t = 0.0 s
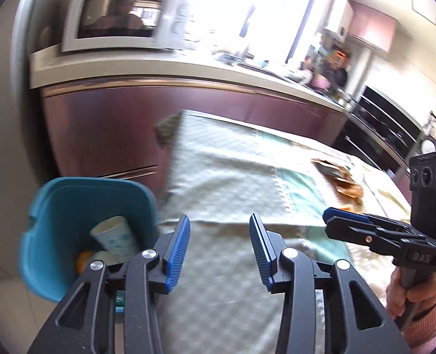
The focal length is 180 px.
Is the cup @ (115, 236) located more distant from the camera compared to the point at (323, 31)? No.
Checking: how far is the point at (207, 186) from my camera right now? Roughly 222mm.
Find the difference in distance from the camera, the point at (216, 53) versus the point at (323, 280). Roughly 623mm.
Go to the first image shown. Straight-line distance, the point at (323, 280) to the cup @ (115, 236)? Roughly 307mm.
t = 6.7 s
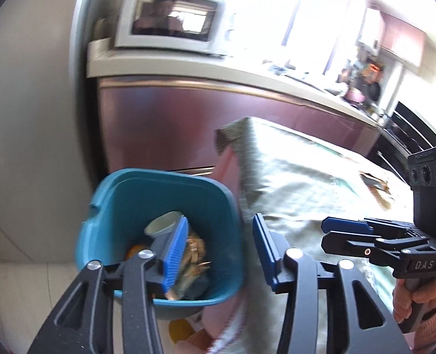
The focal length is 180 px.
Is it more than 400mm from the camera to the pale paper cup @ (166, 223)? No.
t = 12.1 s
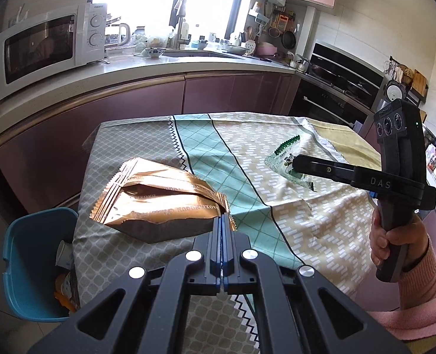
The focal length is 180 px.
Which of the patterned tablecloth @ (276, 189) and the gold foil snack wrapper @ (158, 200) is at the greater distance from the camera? The patterned tablecloth.
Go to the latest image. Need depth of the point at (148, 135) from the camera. Roughly 326mm.
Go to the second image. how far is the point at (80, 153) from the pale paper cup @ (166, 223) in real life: Roughly 285mm.
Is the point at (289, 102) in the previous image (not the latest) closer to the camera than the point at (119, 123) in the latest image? No.
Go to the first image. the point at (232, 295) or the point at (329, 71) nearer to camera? The point at (232, 295).
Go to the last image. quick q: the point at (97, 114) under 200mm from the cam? No.
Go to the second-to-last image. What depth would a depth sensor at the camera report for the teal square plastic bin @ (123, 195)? Roughly 253mm.
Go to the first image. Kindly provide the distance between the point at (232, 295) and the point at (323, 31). Roughly 2281mm.
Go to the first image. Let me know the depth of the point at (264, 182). Roughly 266mm.
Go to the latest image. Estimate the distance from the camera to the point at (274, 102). Roughly 1524mm.
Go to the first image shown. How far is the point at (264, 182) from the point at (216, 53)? Roughly 706mm.
